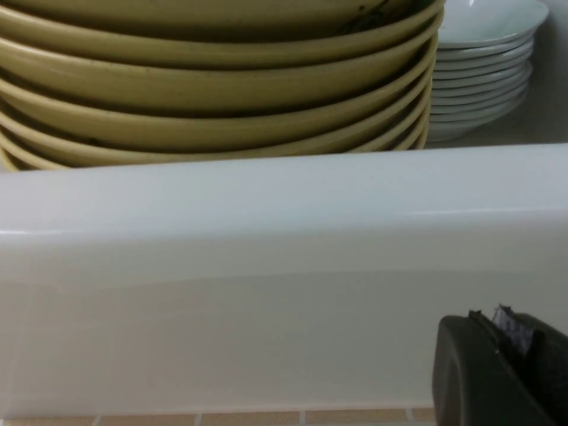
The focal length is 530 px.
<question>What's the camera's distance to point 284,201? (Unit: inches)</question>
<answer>5.1 in.</answer>
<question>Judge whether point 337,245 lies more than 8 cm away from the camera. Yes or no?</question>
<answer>Yes.</answer>
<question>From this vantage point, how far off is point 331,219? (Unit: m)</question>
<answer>0.125 m.</answer>
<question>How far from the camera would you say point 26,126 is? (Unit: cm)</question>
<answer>19.7 cm.</answer>
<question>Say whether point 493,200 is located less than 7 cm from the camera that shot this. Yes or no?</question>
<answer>No.</answer>
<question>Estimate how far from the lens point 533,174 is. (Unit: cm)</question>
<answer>13.1 cm.</answer>
